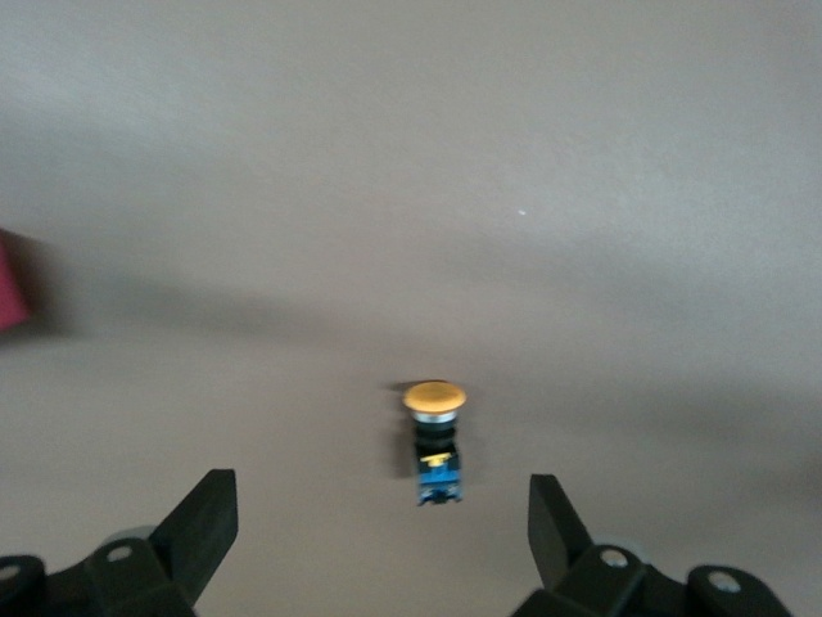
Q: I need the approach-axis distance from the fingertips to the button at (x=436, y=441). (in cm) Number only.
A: 15.6
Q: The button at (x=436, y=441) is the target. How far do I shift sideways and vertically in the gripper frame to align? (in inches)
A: 0.9 right; 1.3 down
